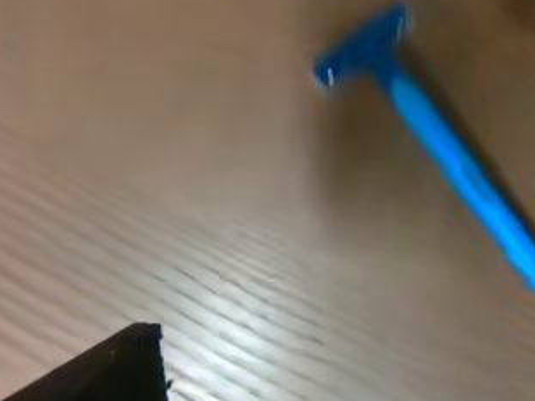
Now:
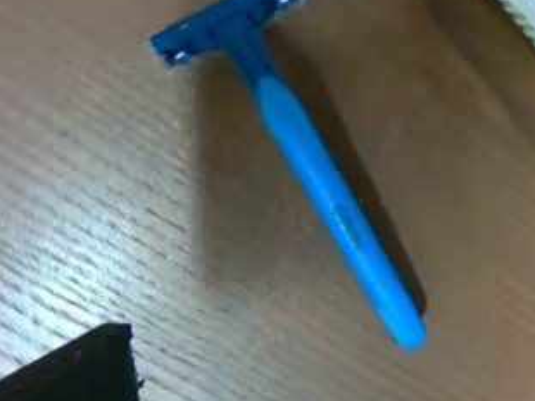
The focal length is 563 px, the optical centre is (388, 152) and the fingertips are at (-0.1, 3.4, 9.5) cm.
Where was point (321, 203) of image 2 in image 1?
[450, 168]
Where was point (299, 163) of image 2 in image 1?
[428, 139]
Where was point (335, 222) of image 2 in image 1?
[463, 182]
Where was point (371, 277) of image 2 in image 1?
[498, 224]
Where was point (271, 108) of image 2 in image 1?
[403, 101]
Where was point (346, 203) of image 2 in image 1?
[469, 165]
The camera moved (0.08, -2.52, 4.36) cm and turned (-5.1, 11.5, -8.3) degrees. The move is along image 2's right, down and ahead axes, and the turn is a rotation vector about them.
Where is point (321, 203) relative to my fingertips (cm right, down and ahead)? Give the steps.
In image 1: (450, 168)
Lens distortion: small
Without the rotation = (450, 168) rotated by (5.1, -11.5, 8.3) degrees = (338, 118)
Parallax in y = 118 − 203 = -85 px
Pixels from centre = 118 − 152 = -34 px
Depth = (focal length × move down − pixels from centre × move ahead) / parallax = (563 × (-2.52) − (-34) × 4.36) / (-85) = (-1418.76 − (-148.24)) / (-85) = -1270.52 / (-85) = 14.9 cm
Right of the camera = (x − centre x) × depth / focal length = (321 − 388) × 14.9 / 563 = -1.8 cm
Down from the camera = (y − centre y) × depth / focal length = (203 − 152) × 14.9 / 563 = 1.3 cm
From the fingertips = (right, down, depth) − fingertips = (-1.8, 1.3, 14.9) − (-0.1, 3.4, 9.5) = (-1.7, -2.1, 5.4) cm
Between the fingers? no
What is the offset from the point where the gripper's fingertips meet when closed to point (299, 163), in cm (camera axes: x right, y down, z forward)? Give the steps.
In image 1: (428, 139)
Lens distortion: small
Without the rotation = (428, 139) rotated by (5.1, -11.5, 8.3) degrees = (320, 86)
Parallax in y = 86 − 163 = -77 px
Pixels from centre = 86 − 152 = -66 px
Depth = (focal length × move down − pixels from centre × move ahead) / parallax = (563 × (-2.52) − (-66) × 4.36) / (-77) = (-1418.76 − (-287.76)) / (-77) = -1131 / (-77) = 14.7 cm
Right of the camera = (x − centre x) × depth / focal length = (299 − 388) × 14.7 / 563 = -2.3 cm
Down from the camera = (y − centre y) × depth / focal length = (163 − 152) × 14.7 / 563 = 0.3 cm
From the fingertips = (right, down, depth) − fingertips = (-2.3, 0.3, 14.7) − (-0.1, 3.4, 9.5) = (-2.2, -3.1, 5.2) cm
Between the fingers? no
